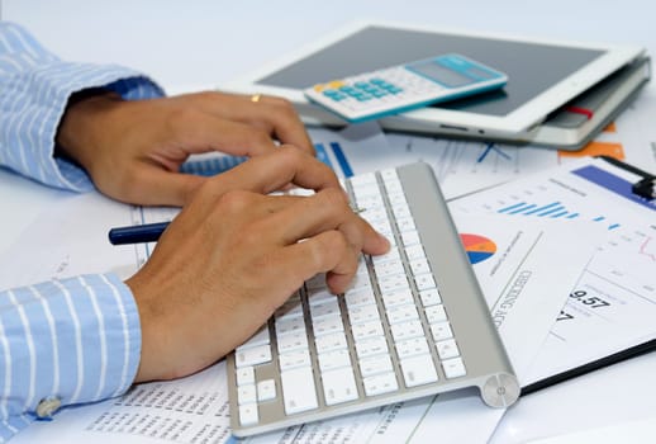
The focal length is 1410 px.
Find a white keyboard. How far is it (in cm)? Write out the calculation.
Location: (375, 324)
Endpoints: (233, 433), (464, 253)
Size in pixels = √((464 − 233)² + (433 − 253)²) = 293 px
True size ≈ 14.9 cm
Depth = focal length × true size / size in pixels = 1410 × 14.9 / 293 = 71.7 cm
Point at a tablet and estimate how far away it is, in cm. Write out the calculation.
Location: (461, 117)
Endpoints: (229, 86), (643, 56)
Size in pixels = √((643 − 229)² + (86 − 56)²) = 415 px
True size ≈ 29.0 cm
Depth = focal length × true size / size in pixels = 1410 × 29.0 / 415 = 98.5 cm
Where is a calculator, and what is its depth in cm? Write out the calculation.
Location: (404, 86)
Endpoints: (310, 99), (503, 74)
Size in pixels = √((503 − 310)² + (99 − 74)²) = 195 px
True size ≈ 13.0 cm
Depth = focal length × true size / size in pixels = 1410 × 13.0 / 195 = 94.0 cm
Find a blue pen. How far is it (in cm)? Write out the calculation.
Location: (137, 234)
Endpoints: (109, 237), (167, 226)
Size in pixels = √((167 − 109)² + (237 − 226)²) = 59 px
True size ≈ 3.4 cm
Depth = focal length × true size / size in pixels = 1410 × 3.4 / 59 = 81.3 cm
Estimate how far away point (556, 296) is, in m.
0.752
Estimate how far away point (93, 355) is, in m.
0.715
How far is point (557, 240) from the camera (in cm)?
79.8
